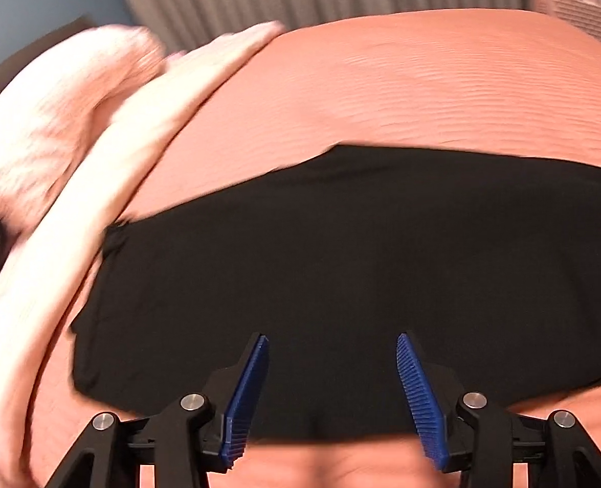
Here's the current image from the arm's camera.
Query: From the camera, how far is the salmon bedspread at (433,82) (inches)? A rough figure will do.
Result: Close to 15 in.
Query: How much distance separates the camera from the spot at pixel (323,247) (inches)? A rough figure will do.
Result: It's about 9 in away.
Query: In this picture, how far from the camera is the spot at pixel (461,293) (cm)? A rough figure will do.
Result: Close to 17 cm.
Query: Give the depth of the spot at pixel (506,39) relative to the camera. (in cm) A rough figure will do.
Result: Roughly 47 cm from the viewpoint.
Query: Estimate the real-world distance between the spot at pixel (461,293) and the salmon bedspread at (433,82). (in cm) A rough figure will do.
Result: roughly 35 cm
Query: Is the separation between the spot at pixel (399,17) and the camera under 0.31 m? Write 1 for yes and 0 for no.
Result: 0
